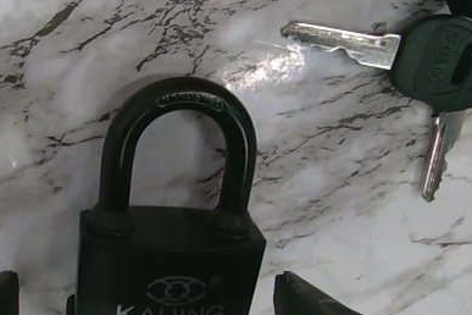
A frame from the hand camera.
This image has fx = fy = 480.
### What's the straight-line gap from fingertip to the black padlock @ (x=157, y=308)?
about 1.7 cm

